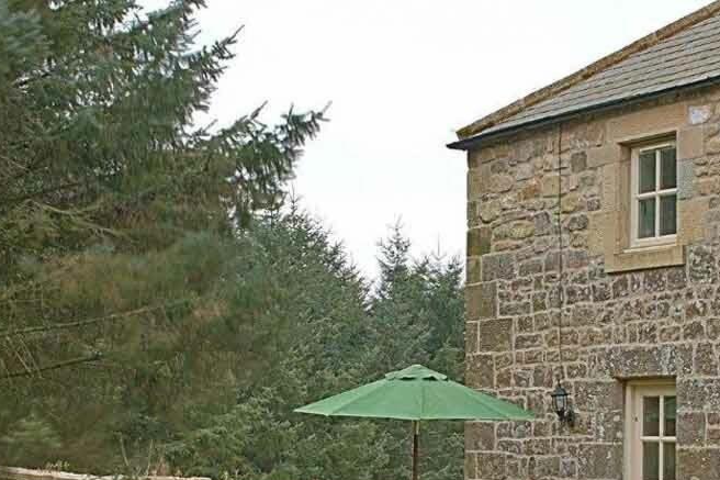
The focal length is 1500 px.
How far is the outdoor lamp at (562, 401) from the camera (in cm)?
1125.8
